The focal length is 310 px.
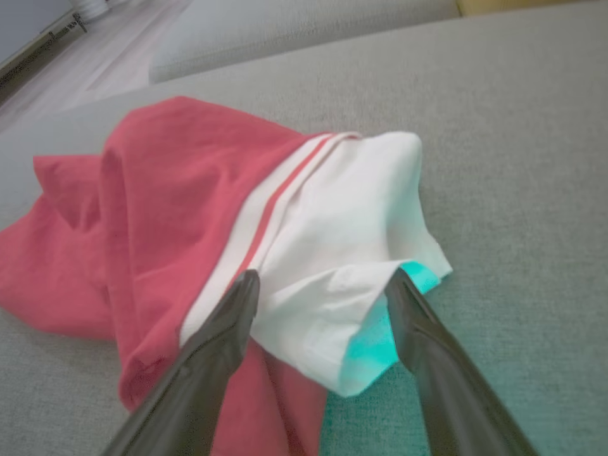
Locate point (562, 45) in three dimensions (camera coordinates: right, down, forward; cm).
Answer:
(20.3, -14.5, 24.0)

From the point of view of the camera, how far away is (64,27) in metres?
2.547

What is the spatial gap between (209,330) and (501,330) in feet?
0.394

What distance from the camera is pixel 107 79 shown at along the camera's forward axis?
1.712 m

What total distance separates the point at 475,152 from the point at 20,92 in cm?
277.9

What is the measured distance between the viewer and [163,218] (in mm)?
134

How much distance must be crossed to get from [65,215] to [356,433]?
0.595ft

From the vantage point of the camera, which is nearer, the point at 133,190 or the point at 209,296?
the point at 209,296

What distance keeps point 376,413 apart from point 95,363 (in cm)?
15.6

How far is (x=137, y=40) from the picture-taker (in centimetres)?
204.0

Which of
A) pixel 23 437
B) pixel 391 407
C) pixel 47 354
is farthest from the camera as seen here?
pixel 47 354

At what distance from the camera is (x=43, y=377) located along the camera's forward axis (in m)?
0.177

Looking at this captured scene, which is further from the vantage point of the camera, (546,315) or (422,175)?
(422,175)

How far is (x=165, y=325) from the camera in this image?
108 mm

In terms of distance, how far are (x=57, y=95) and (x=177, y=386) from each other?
2299mm

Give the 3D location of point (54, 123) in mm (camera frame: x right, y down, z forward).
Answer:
(-321, -134, 415)

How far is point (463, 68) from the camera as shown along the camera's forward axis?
0.802 feet

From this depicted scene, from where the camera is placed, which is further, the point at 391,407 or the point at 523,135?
the point at 523,135

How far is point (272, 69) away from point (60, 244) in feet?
0.818

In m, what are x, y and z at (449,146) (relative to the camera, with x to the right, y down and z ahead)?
(0.090, -0.050, 0.193)

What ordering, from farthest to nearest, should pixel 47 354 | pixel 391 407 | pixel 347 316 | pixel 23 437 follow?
pixel 47 354 > pixel 23 437 > pixel 391 407 > pixel 347 316

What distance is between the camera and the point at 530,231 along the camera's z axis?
147 millimetres

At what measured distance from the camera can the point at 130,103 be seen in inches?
15.02
